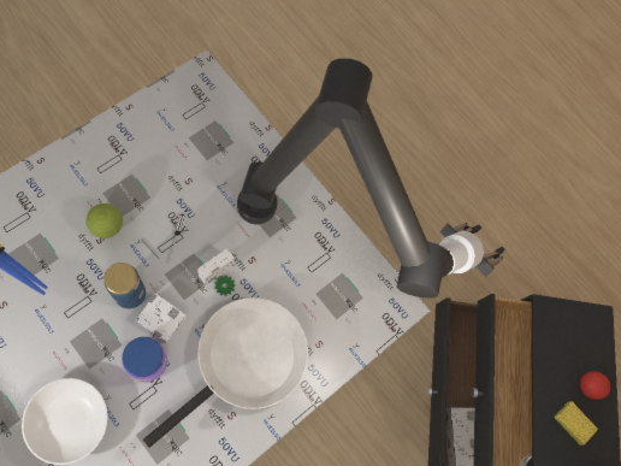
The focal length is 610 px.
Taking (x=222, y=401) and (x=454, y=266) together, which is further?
(x=222, y=401)

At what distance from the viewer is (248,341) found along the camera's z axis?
1.354 metres

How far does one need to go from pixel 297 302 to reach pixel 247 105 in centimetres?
52.8

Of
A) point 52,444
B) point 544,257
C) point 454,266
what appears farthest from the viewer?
point 544,257

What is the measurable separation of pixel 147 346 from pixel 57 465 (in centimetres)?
30.8

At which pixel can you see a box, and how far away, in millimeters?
[161,318], 1319 millimeters

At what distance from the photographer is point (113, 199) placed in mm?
1419

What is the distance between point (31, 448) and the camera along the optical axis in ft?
3.905

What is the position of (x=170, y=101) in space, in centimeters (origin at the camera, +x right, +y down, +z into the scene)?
(-35.5, -33.2, 152.2)

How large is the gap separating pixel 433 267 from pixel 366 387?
4.043 ft

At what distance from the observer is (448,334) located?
1.795 m

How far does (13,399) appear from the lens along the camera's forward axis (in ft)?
4.095

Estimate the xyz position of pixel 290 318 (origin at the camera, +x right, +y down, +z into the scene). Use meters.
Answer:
(-0.045, 0.191, 1.351)

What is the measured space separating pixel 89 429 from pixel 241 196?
58.6 cm

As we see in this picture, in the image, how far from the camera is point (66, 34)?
2.437 m

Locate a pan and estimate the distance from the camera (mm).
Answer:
[246, 359], 1341 mm

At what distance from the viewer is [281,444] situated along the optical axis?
80.76 inches

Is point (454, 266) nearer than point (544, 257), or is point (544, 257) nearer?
point (454, 266)

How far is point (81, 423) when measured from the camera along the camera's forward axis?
1249 millimetres

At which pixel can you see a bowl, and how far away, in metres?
(64, 422), 1.245 metres
